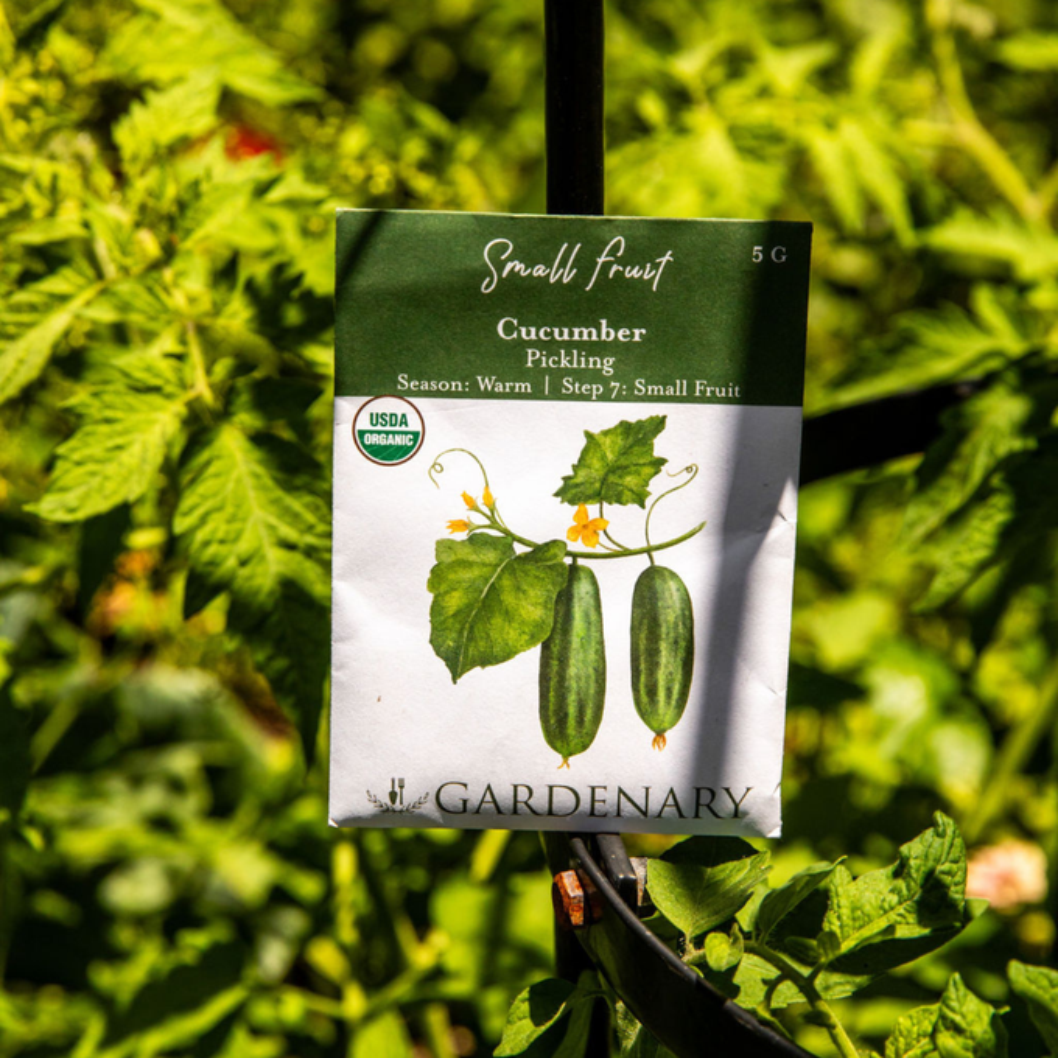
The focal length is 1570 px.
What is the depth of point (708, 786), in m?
0.29
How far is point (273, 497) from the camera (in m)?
0.31
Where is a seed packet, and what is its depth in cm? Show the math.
Pixel: (564, 518)
Edge pixels: (554, 826), (573, 220)
Span in pixels = √((573 - 554)² + (826 - 220)²) = 606 px
Real span ≈ 11.2 cm
Distance from the camera = focal length · real span / span in pixels = 1570 · 11.2 / 606 = 29.0 cm
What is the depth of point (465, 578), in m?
0.29
